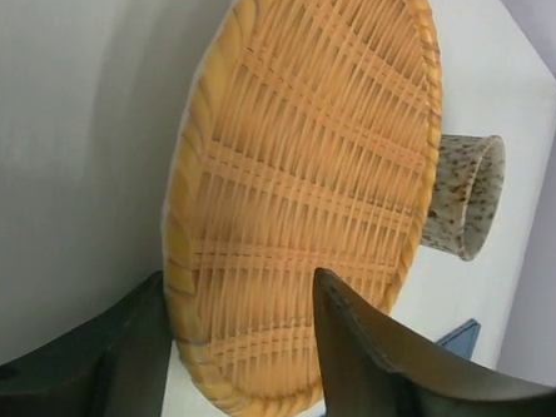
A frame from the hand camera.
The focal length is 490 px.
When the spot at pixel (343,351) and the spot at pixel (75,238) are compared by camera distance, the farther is the spot at pixel (75,238).
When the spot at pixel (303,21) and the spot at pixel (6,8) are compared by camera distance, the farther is the spot at pixel (303,21).
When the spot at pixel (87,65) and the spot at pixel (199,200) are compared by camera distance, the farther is the spot at pixel (199,200).
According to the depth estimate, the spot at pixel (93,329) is 9 centimetres from the camera.
